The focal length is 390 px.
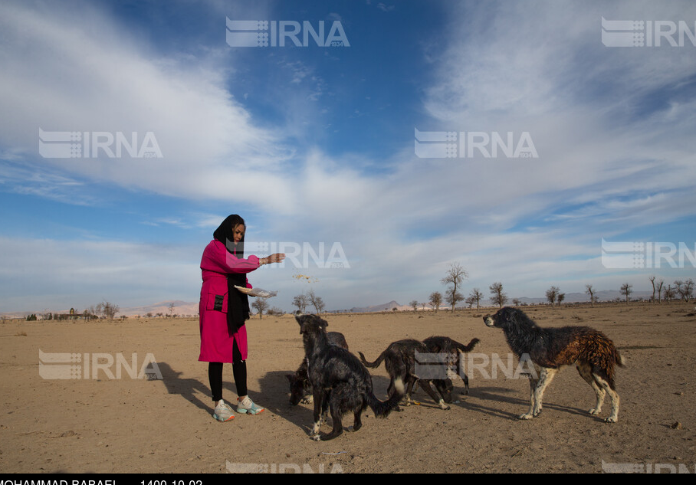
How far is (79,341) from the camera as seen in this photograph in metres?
23.5

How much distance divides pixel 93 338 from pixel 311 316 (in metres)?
25.1

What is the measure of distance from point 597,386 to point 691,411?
1.47 meters

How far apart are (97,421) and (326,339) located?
14.8ft

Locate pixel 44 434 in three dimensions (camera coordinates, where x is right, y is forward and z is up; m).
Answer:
(-4.94, 6.38, -3.12)

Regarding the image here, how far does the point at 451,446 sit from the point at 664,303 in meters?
86.3

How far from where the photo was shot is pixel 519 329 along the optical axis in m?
7.28

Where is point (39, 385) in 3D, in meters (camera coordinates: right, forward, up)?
(-8.25, 10.49, -3.82)

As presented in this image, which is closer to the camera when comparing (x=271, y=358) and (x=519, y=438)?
(x=519, y=438)

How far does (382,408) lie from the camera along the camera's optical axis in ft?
20.1

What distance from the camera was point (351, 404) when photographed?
20.6 feet

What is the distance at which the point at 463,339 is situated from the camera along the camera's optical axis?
1979 centimetres

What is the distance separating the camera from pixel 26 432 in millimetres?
6464

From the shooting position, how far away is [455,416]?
23.8 feet

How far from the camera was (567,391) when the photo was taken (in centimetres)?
869

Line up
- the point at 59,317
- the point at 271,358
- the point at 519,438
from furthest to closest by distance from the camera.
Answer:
the point at 59,317, the point at 271,358, the point at 519,438

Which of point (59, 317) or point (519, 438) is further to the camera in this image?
point (59, 317)

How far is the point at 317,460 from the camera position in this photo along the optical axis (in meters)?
5.22

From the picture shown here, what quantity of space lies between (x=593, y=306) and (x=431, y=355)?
79.3 m

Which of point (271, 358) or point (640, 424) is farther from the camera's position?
point (271, 358)

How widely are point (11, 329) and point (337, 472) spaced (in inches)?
1751

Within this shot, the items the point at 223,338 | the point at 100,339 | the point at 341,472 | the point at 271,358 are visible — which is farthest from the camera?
the point at 100,339

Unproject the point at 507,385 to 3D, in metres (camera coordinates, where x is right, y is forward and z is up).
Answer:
(3.90, 9.69, -3.53)
